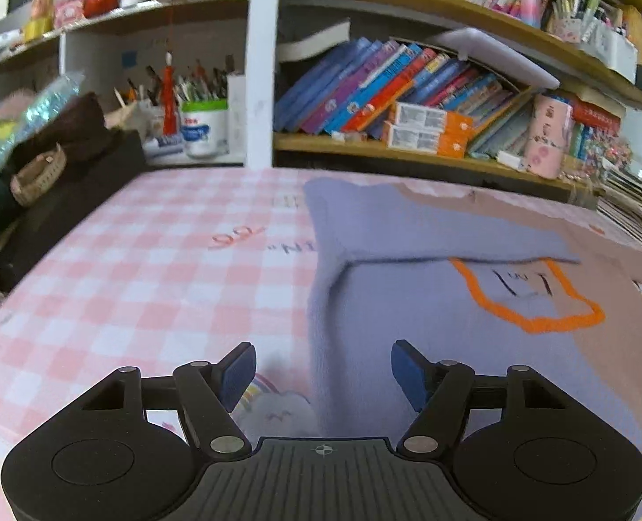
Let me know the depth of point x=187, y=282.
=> 23.5 cm
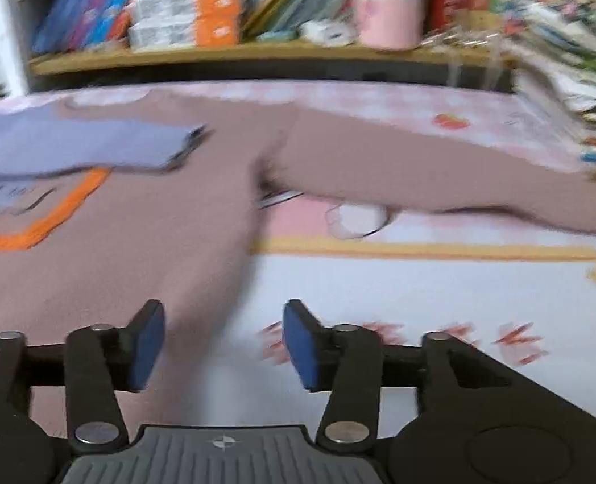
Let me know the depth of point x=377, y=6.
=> 44.5 cm
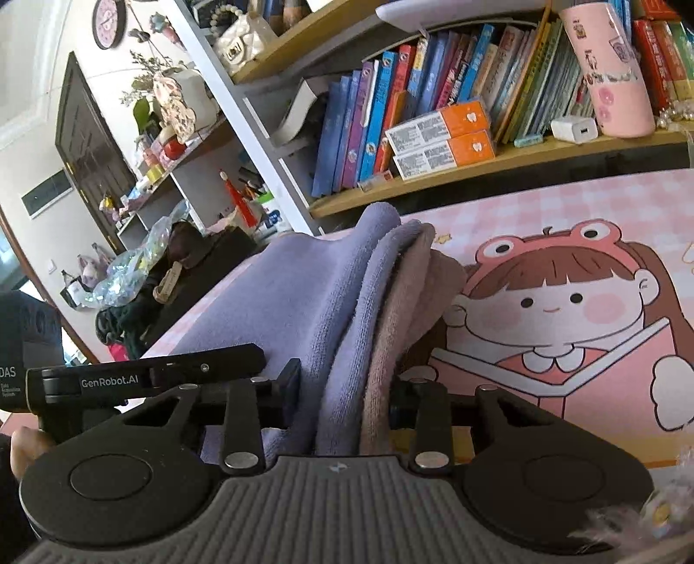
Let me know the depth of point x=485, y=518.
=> 3.9 cm
